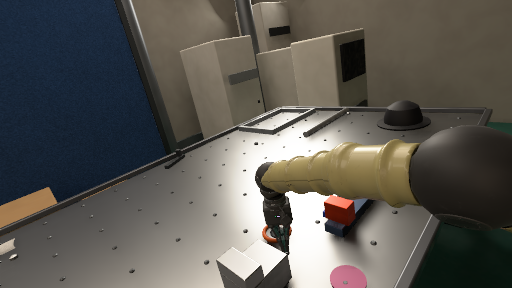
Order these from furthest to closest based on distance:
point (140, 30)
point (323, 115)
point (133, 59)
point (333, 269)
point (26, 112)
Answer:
point (140, 30) > point (133, 59) > point (26, 112) > point (323, 115) > point (333, 269)

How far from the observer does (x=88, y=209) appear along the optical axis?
1650 millimetres

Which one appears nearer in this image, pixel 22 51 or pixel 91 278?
pixel 91 278

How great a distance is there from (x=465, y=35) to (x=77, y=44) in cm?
504.7

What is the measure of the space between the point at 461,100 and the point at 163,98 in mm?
4798

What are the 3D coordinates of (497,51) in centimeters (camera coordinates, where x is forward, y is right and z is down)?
(338.7, 317.3, -121.5)

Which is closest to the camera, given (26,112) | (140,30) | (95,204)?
(95,204)

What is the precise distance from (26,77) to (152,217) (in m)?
2.634

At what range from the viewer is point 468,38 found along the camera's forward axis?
353.8 centimetres

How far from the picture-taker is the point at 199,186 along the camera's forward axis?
164.5 centimetres

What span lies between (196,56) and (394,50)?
320.8cm

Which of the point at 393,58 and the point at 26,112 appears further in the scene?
the point at 393,58

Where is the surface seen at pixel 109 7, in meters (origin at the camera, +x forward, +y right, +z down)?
(3.265, -1.855, -1.729)

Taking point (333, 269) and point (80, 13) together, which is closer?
point (333, 269)

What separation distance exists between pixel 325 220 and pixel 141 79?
3.379m

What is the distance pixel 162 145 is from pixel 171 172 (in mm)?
2138

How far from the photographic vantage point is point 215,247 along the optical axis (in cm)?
107.8

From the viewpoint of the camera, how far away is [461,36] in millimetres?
3581

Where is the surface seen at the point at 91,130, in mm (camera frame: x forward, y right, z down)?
(3275, -2090, -171)

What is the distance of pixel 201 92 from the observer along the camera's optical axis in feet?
14.148

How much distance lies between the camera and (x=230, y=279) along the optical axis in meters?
0.773

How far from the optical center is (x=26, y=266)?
1213 millimetres

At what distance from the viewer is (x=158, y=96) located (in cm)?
419.4
